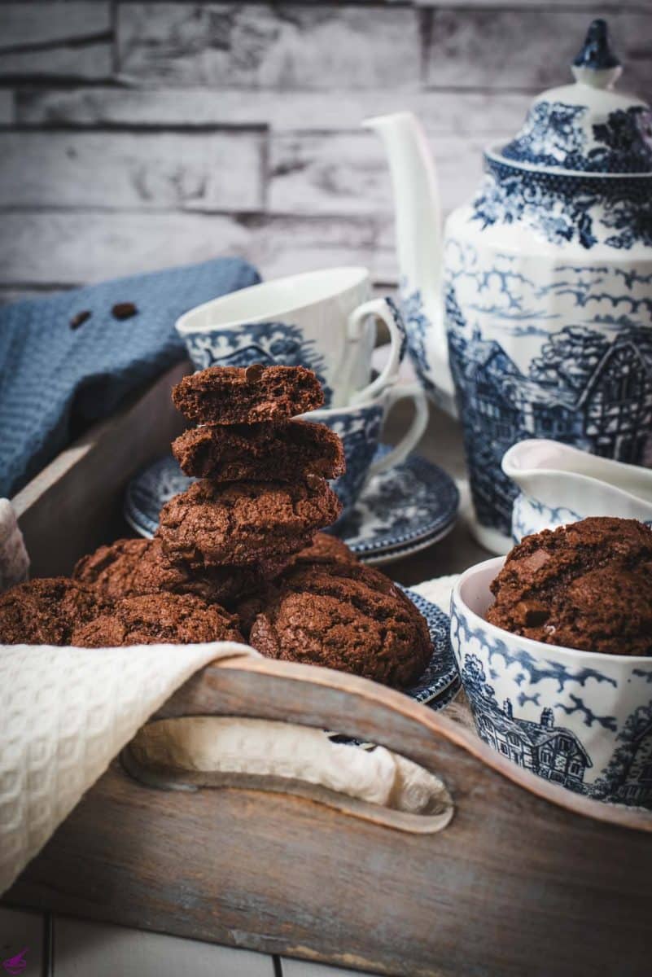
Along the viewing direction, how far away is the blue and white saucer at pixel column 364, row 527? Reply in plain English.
The camera is 708 mm from the blue and white saucer at pixel column 364, row 527.
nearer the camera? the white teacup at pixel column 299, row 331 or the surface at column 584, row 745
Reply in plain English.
The surface at column 584, row 745 is nearer the lens.
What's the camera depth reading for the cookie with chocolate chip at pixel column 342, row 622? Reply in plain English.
It's roughly 549 mm from the lens.
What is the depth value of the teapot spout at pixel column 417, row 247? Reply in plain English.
Somewhere near 754 mm.
